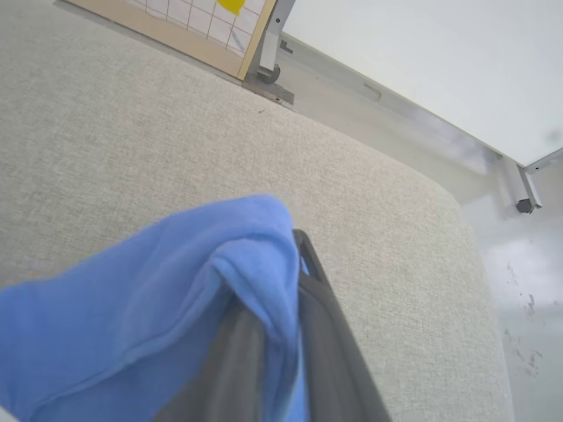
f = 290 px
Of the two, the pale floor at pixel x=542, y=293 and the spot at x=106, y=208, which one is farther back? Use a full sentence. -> Of the pale floor at pixel x=542, y=293 and the spot at x=106, y=208, the more remote from the camera is the pale floor at pixel x=542, y=293.
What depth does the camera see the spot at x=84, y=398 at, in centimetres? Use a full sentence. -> The z-distance from the camera to the spot at x=84, y=398 is 11.9 cm.
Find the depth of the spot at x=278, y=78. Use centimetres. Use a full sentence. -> The spot at x=278, y=78 is at a depth of 88.2 cm.
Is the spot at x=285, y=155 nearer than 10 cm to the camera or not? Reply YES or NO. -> NO.
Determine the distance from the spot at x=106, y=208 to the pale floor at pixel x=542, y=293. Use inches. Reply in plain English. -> Straight-line distance, the spot at x=106, y=208 to the pale floor at pixel x=542, y=293: 47.1 in.
